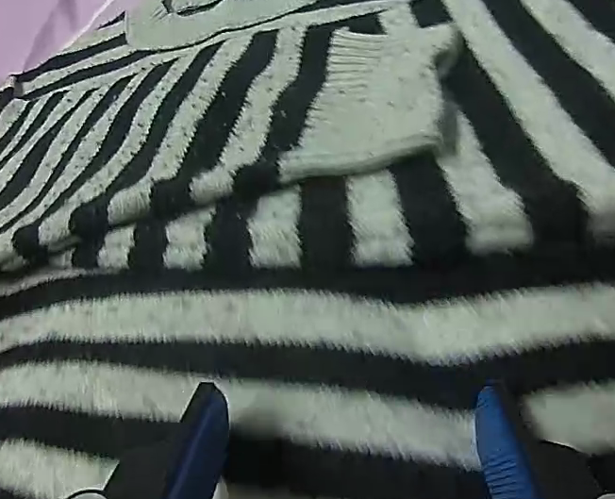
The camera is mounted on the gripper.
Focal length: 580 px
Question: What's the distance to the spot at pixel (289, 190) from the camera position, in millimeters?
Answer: 175 mm.

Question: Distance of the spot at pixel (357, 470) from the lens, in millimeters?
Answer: 119 mm.

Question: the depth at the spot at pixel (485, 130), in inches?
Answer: 6.3 in.

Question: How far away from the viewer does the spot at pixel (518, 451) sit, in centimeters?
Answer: 9.1 cm.

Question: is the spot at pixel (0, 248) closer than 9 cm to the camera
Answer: No.

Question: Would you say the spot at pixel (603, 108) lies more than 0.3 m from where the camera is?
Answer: No.

